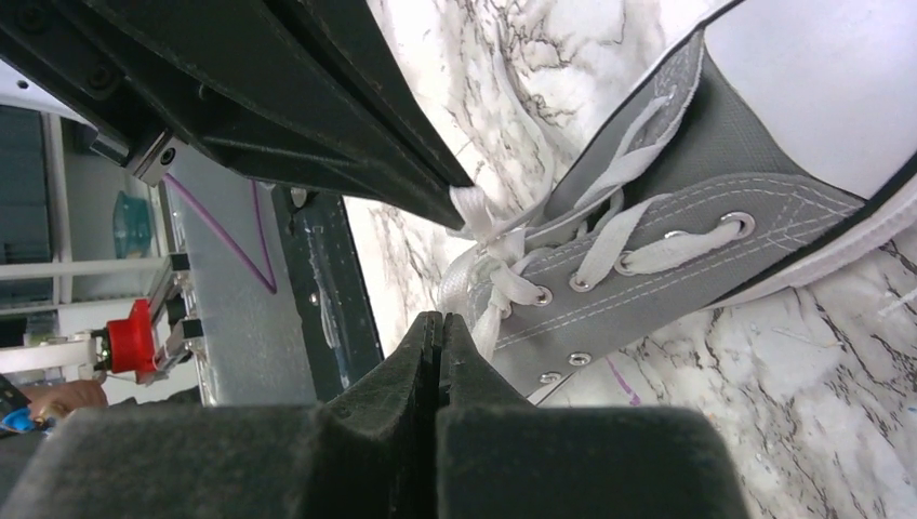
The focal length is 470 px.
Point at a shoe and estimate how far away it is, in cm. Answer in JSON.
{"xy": [736, 184], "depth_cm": 13.0}
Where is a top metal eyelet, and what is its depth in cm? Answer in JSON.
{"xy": [740, 216], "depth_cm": 13.3}
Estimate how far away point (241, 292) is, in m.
0.596
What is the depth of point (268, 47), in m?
0.095
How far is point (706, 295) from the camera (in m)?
0.150
